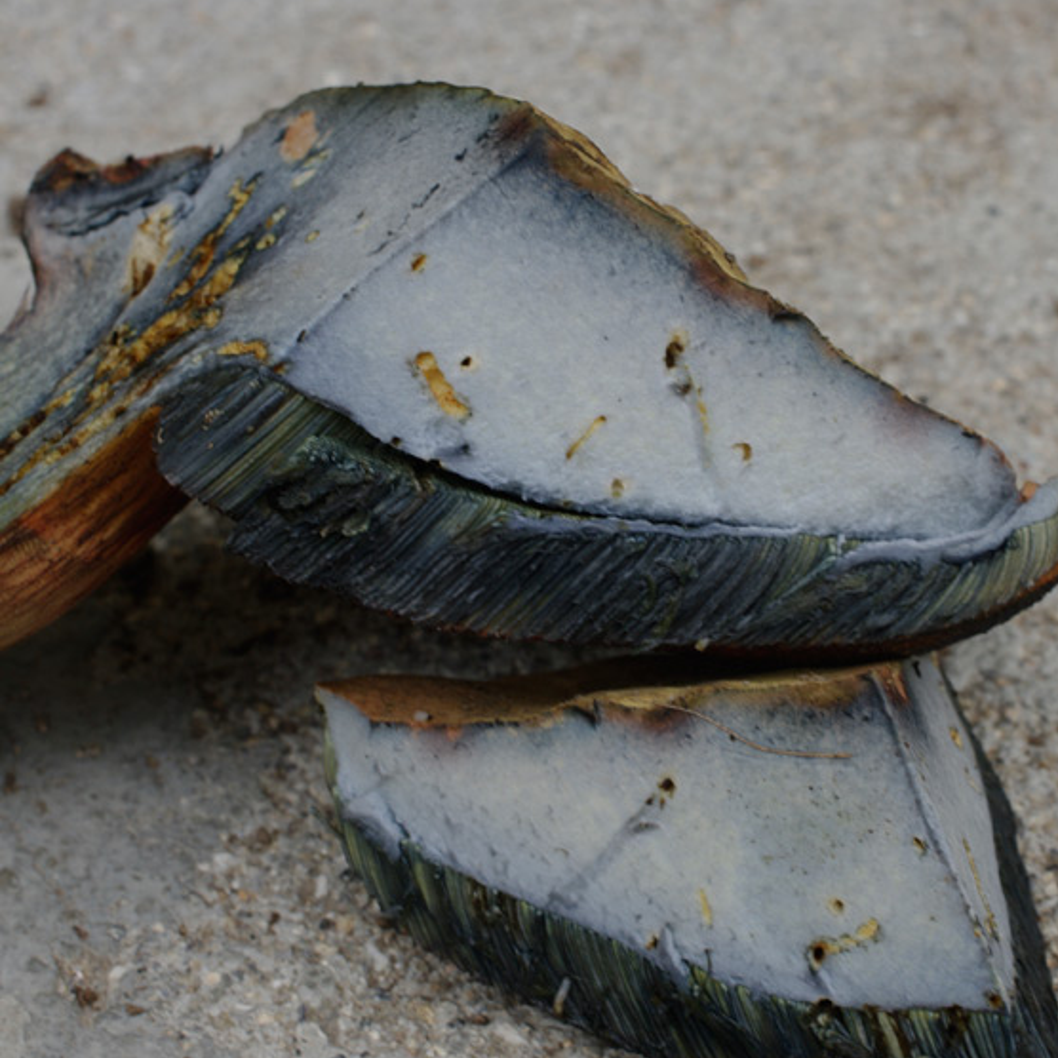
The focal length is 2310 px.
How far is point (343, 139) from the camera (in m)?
0.17
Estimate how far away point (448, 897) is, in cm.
16.0
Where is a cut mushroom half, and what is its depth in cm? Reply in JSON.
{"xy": [725, 881], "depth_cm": 15.4}
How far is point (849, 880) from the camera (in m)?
0.15
